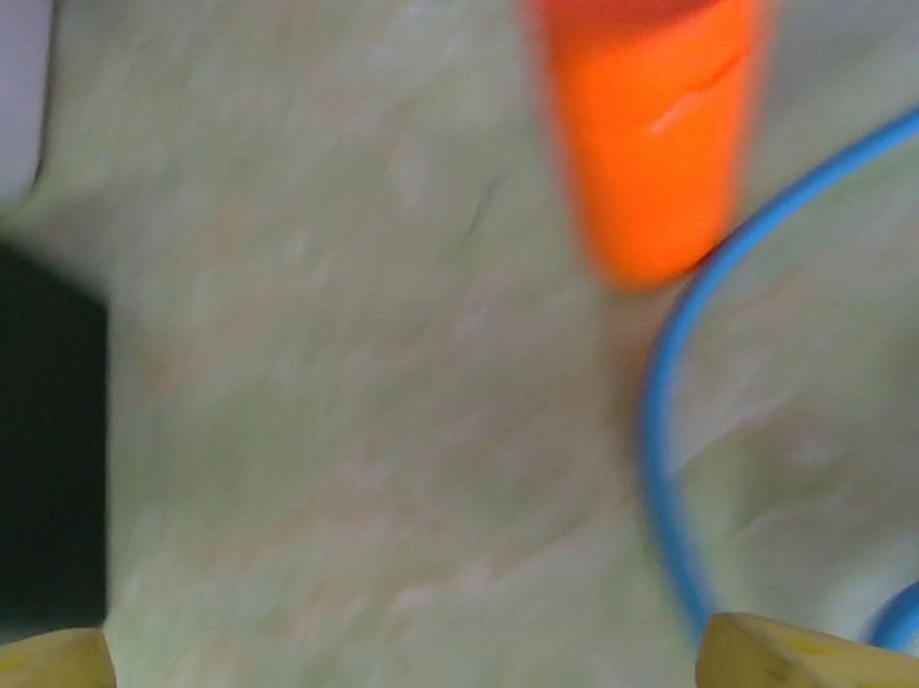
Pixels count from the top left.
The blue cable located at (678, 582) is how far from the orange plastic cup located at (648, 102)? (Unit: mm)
133 mm
